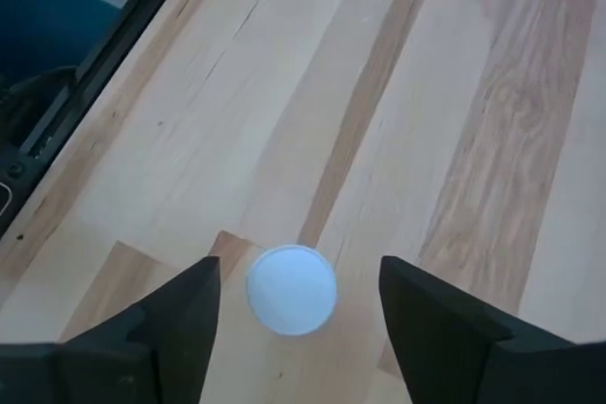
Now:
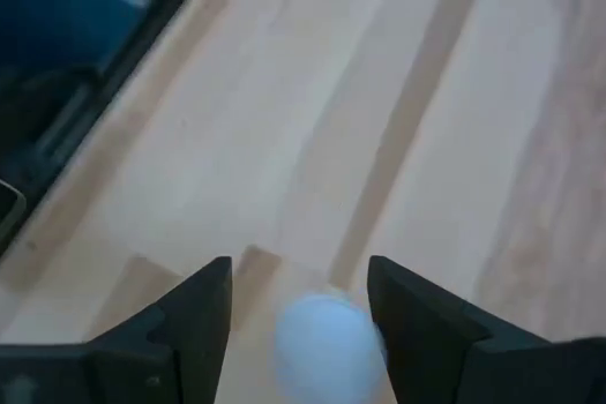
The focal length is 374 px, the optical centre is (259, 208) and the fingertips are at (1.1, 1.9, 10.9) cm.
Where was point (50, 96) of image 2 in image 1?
[35, 98]
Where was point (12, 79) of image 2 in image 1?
[0, 83]
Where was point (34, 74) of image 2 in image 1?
[19, 77]
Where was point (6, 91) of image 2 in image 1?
out of view
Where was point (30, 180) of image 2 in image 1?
[17, 178]
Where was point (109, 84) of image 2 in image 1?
[89, 86]
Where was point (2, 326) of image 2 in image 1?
out of view
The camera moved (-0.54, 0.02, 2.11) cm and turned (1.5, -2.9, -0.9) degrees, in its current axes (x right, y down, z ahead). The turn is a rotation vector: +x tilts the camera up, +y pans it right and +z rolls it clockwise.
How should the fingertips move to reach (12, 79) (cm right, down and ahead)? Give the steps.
In image 1: (0, 83)
Lens distortion: small
Without the rotation = (0, 83) rotated by (-1.5, 2.9, 0.9) degrees = (31, 94)
Disparity in x = 31 - 12 = 19 px
Pixels from centre = 31 - 259 = -228 px
Depth = (focal length * move right - pixels from centre * move ahead) / disparity = (374 * (-0.54) - (-228) * 2.11) / 19 = (-201.96 - (-481.08)) / 19 = 279.12 / 19 = 14.7 cm
Right of the camera ≈ -9.9 cm
Down from the camera ≈ -5.2 cm
Offset = (right, down, depth) - fingertips = (-9.9, -5.2, 14.7) - (1.1, 1.9, 10.9) = (-11.0, -7.1, 3.8) cm
Between the fingers? no
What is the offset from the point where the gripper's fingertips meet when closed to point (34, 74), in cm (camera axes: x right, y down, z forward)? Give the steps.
In image 1: (19, 77)
Lens distortion: small
Without the rotation = (19, 77) rotated by (-1.5, 2.9, 0.9) degrees = (49, 88)
Disparity in x = 49 - 34 = 15 px
Pixels from centre = 49 - 259 = -210 px
Depth = (focal length * move right - pixels from centre * move ahead) / disparity = (374 * (-0.54) - (-210) * 2.11) / 15 = (-201.96 - (-443.1)) / 15 = 241.14 / 15 = 16.1 cm
Right of the camera = (x - centre x) * depth / focal length = (34 - 259) * 16.1 / 374 = -9.7 cm
Down from the camera = (y - centre y) * depth / focal length = (74 - 208) * 16.1 / 374 = -5.8 cm
Offset = (right, down, depth) - fingertips = (-9.7, -5.8, 16.1) - (1.1, 1.9, 10.9) = (-10.8, -7.7, 5.2) cm
Between the fingers? no
